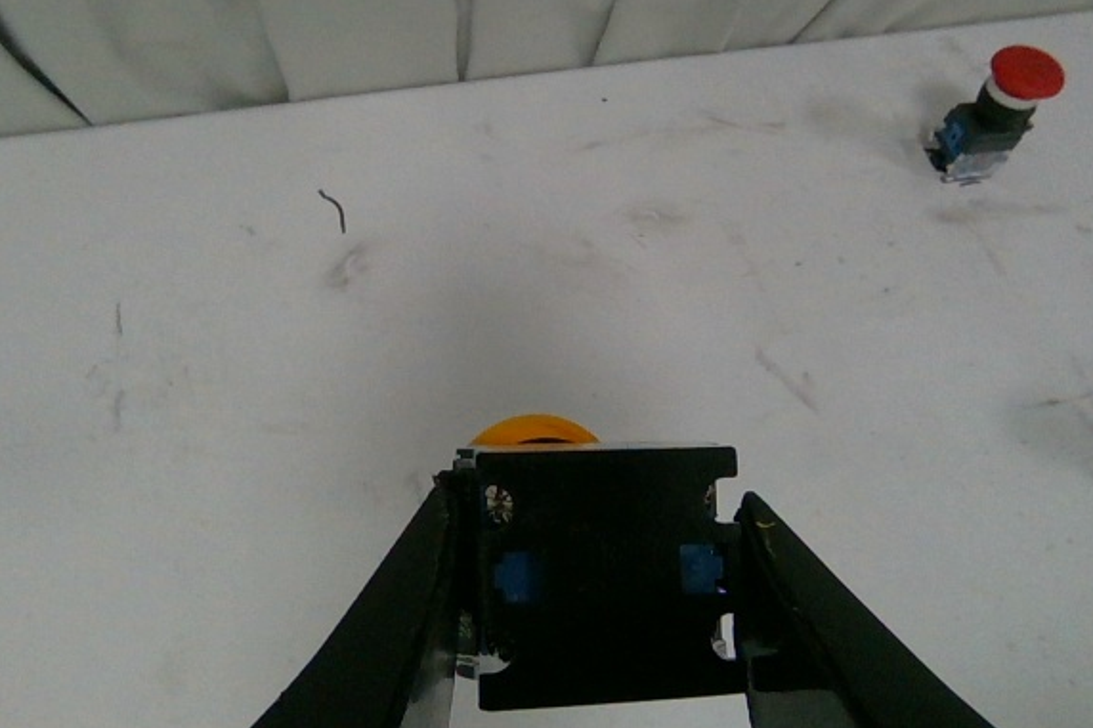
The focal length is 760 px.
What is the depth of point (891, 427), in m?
0.38
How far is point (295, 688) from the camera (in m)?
0.06
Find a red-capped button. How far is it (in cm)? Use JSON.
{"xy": [1028, 73], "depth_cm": 39.6}
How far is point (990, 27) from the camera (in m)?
0.52
